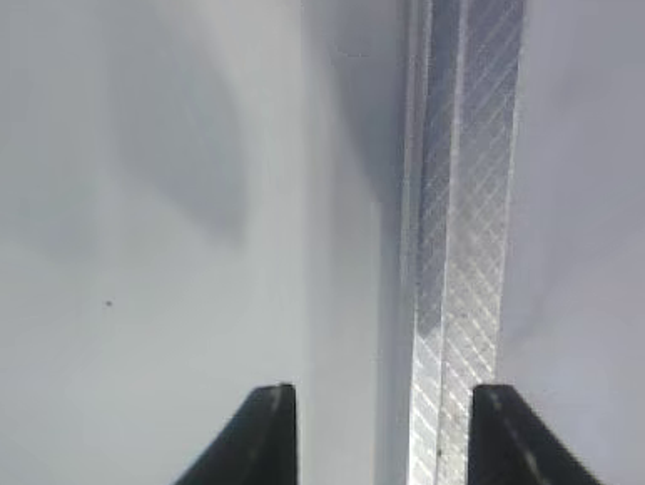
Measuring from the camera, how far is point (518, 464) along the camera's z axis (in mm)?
92

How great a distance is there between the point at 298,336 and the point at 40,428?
51mm

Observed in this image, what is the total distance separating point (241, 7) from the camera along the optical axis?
13.1 centimetres

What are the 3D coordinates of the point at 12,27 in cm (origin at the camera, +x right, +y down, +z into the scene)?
(-4.7, -3.3, 12.9)

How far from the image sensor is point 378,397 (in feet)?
0.537

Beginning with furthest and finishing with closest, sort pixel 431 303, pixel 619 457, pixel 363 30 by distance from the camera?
pixel 619 457, pixel 431 303, pixel 363 30

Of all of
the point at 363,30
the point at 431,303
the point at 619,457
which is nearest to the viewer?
the point at 363,30

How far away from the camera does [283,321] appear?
155 mm

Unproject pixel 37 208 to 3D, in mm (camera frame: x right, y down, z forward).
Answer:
(-47, -6, 141)

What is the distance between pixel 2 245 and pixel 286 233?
48mm

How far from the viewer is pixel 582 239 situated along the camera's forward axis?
15.4cm

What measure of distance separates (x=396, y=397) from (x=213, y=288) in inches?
1.72

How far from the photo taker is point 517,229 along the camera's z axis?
5.96 inches

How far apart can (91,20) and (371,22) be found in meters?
0.044

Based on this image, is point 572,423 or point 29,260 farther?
point 572,423

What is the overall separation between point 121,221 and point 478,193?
63 mm

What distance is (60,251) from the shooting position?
144 millimetres

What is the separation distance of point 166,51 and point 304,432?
79mm

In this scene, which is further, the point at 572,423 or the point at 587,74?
the point at 572,423

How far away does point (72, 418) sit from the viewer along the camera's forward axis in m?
0.158

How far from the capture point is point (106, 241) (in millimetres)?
145

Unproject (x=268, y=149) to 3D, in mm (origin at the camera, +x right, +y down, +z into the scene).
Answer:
(-9, -16, 141)

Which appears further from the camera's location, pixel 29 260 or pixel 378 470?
pixel 378 470
